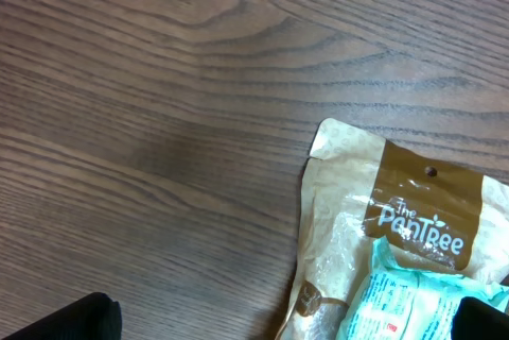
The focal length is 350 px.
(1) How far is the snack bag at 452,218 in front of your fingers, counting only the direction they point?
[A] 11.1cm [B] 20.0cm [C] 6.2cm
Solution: [A] 11.1cm
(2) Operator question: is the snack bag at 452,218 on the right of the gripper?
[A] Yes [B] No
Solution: [A] Yes
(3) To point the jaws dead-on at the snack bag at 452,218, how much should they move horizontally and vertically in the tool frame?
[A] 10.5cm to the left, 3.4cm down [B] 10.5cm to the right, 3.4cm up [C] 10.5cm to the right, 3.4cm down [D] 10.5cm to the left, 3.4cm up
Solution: [C] 10.5cm to the right, 3.4cm down
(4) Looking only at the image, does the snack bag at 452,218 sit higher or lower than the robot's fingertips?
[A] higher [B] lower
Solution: [A] higher
